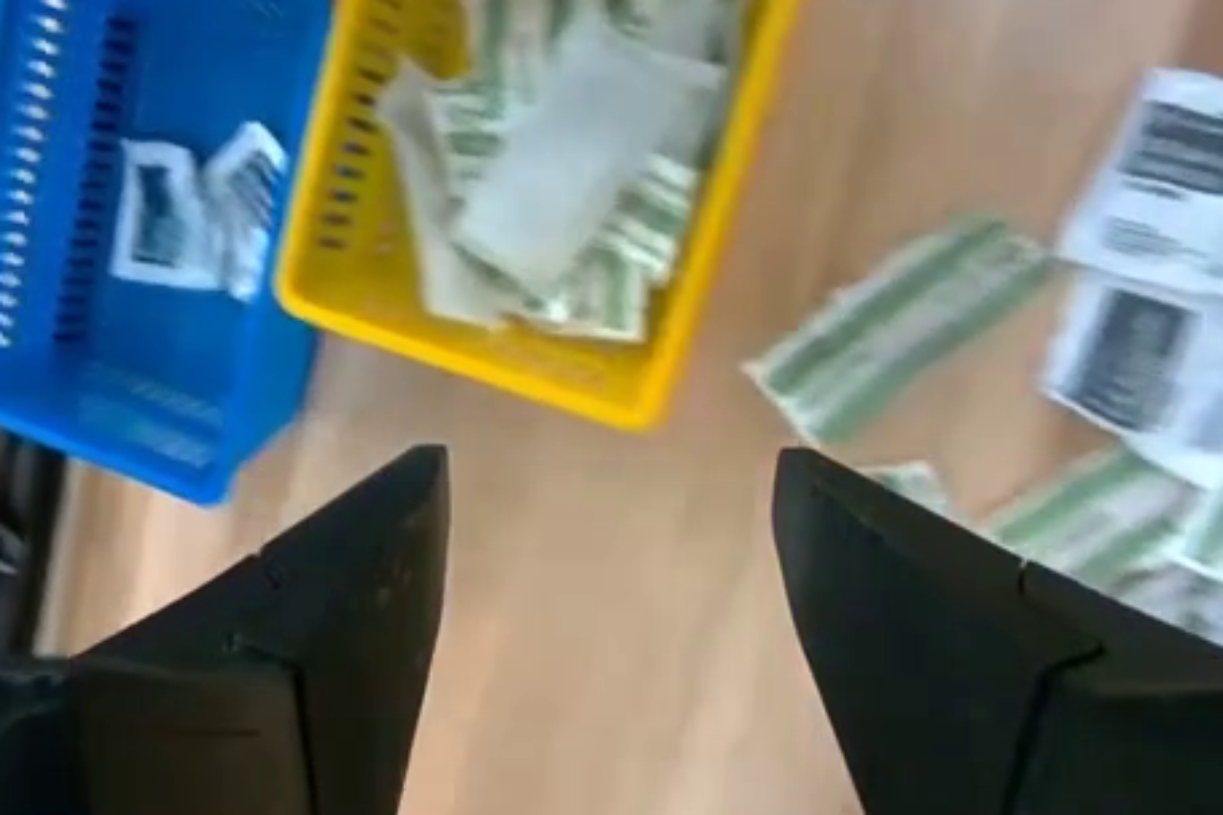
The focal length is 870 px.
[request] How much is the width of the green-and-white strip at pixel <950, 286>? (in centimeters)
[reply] Approximately 3.1 centimetres
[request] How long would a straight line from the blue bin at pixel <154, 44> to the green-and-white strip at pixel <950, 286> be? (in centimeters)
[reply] Approximately 27.4 centimetres
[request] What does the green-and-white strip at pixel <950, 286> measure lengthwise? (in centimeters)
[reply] Approximately 8.1 centimetres
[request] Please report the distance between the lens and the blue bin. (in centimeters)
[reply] Approximately 30.5 centimetres
